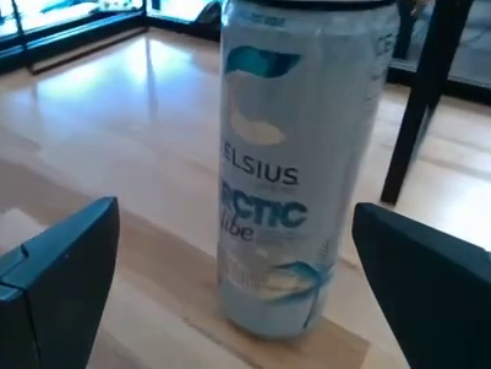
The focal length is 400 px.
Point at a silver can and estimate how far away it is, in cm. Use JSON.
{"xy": [311, 20], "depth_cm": 11.3}
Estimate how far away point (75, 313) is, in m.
0.076
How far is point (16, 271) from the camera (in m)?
0.063
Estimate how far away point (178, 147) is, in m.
0.338
